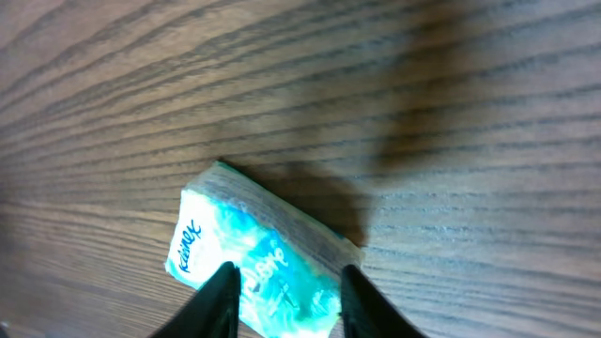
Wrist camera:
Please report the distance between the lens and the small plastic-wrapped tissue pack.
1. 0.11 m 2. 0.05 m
1
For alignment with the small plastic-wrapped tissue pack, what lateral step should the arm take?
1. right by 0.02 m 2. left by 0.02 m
2
